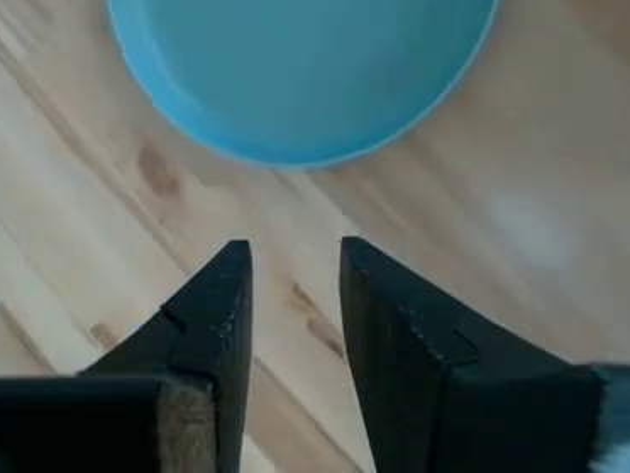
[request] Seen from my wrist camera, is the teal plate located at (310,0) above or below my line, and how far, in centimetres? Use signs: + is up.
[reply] +3.9
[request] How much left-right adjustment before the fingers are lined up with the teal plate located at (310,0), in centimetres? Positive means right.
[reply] +2.1
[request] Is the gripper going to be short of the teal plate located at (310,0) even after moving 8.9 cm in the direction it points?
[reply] Yes.
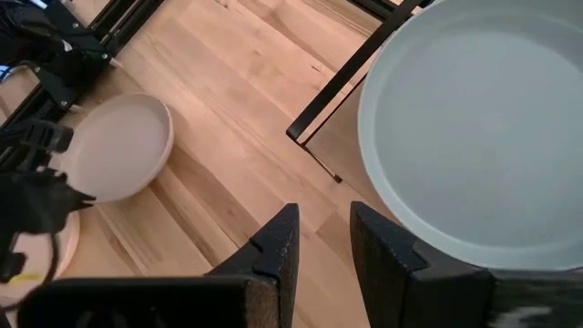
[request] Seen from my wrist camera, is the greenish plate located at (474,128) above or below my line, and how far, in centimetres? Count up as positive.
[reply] +0.6
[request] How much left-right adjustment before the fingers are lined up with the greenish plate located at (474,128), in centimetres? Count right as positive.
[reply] +11.8
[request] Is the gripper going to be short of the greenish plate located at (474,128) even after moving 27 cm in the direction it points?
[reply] No.
